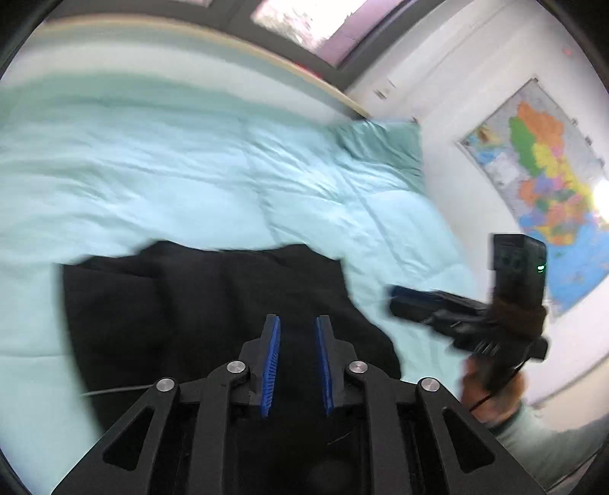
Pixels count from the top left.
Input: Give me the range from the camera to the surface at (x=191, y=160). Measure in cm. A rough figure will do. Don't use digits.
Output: forty-five centimetres
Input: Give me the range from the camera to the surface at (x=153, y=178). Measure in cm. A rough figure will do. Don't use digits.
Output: thirty-seven centimetres
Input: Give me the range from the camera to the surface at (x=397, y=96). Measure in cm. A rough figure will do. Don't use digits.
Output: seventy-four centimetres
